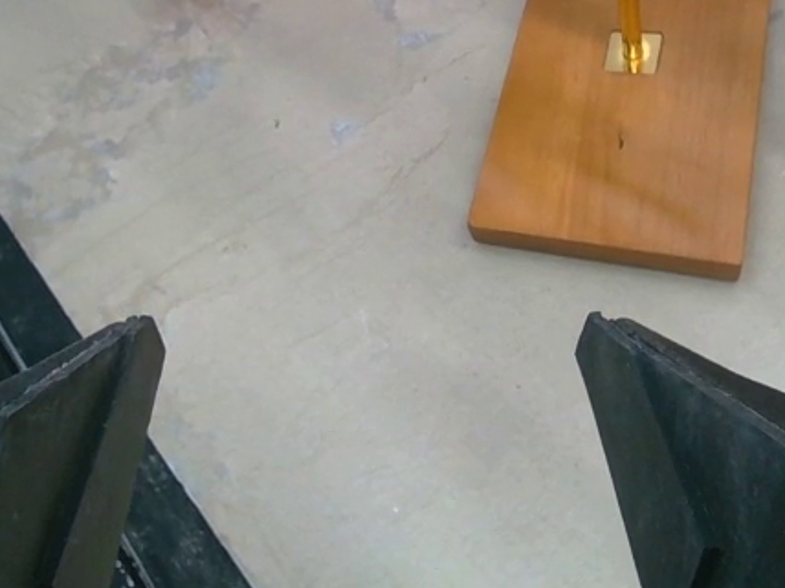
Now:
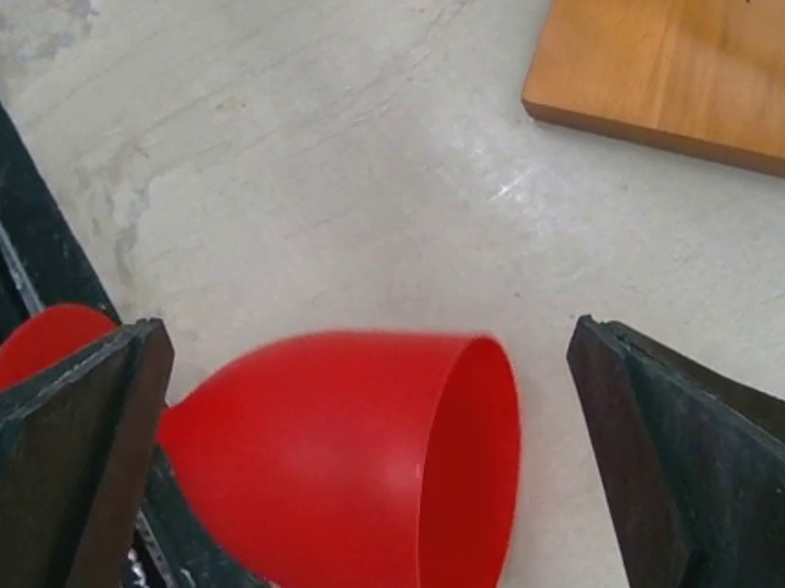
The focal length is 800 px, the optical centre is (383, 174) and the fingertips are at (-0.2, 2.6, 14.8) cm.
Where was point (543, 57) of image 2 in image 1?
[482, 194]
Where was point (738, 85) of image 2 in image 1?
[620, 205]
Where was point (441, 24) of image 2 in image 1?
[401, 177]
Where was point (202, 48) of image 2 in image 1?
[209, 204]
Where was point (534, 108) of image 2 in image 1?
[478, 232]
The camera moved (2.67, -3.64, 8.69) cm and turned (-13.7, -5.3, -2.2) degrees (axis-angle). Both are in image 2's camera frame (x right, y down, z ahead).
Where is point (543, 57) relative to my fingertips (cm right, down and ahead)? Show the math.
In image 1: (482, 194)
Lens distortion: small
Without the rotation = (482, 194) rotated by (13.7, 5.3, 2.2) degrees = (565, 4)
Shift in y = 4 − 57 = -53 px
Pixels from centre = 4 − 174 = -170 px
Depth = (focal length × move down − pixels from centre × move ahead) ÷ shift = (800 × (-3.64) − (-170) × 8.69) ÷ (-53) = (-2912 − (-1477.3)) ÷ (-53) = -1434.7 ÷ (-53) = 27.1 cm
Right of the camera = (x − centre x) × depth ÷ focal length = (543 − 383) × 27.1 ÷ 800 = 5.4 cm
Down from the camera = (y − centre y) × depth ÷ focal length = (57 − 174) × 27.1 ÷ 800 = -4.0 cm
From the fingertips = (right, down, depth) − fingertips = (5.4, -4.0, 27.1) − (-0.2, 2.6, 14.8) = (5.6, -6.6, 12.3) cm
Between the fingers? no
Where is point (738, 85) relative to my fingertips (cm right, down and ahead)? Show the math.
In image 1: (620, 205)
Lens distortion: small
Without the rotation = (620, 205) rotated by (13.7, 5.3, 2.2) degrees = (711, 20)
Shift in y = 20 − 85 = -65 px
Pixels from centre = 20 − 174 = -154 px
Depth = (focal length × move down − pixels from centre × move ahead) ÷ shift = (800 × (-3.64) − (-154) × 8.69) ÷ (-65) = (-2912 − (-1338.26)) ÷ (-65) = -1573.74 ÷ (-65) = 24.2 cm
Right of the camera = (x − centre x) × depth ÷ focal length = (738 − 383) × 24.2 ÷ 800 = 10.7 cm
Down from the camera = (y − centre y) × depth ÷ focal length = (85 − 174) × 24.2 ÷ 800 = -2.7 cm
From the fingertips = (right, down, depth) − fingertips = (10.7, -2.7, 24.2) − (-0.2, 2.6, 14.8) = (10.9, -5.3, 9.4) cm
Between the fingers? no
